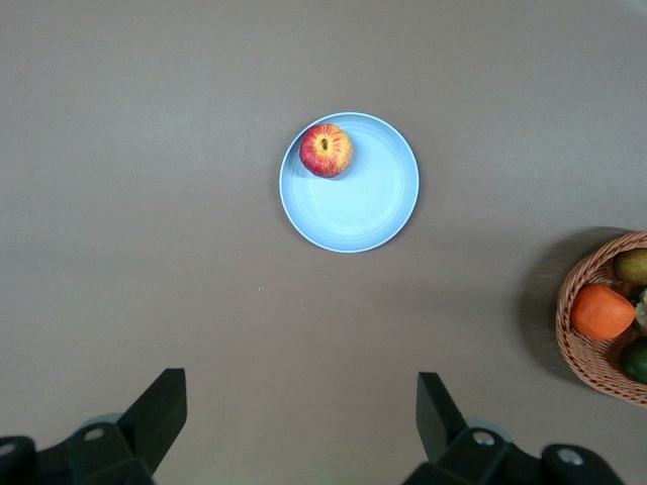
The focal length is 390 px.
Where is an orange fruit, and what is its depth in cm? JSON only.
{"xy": [603, 313], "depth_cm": 51.8}
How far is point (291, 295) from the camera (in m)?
0.619
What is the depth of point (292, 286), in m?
0.616
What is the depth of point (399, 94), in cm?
56.0
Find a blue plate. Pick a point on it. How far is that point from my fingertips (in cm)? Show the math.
Where the fingertips would meet: pixel (302, 394), depth: about 16.4 cm
Blue plate: pixel (349, 212), depth: about 58.7 cm
Forward = object depth - fingertip depth = 58.7 - 16.4 = 42.3 cm
Right of the fingertips: about 4.4 cm
Down from the fingertips: about -11.3 cm
Straight-line distance = sqrt(forward^2 + right^2 + down^2) = sqrt(42.3^2 + 4.4^2 + (-11.3)^2) = 44.0 cm
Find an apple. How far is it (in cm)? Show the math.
Position in the image: (327, 147)
Edge pixels: (301, 142), (351, 158)
Size in pixels = sqrt((351 - 301)^2 + (158 - 142)^2) = 52 px
Real size: about 7.0 cm
Distance = focal length * real size / size in pixels = 390 * 7.0 / 52 = 52.5 cm
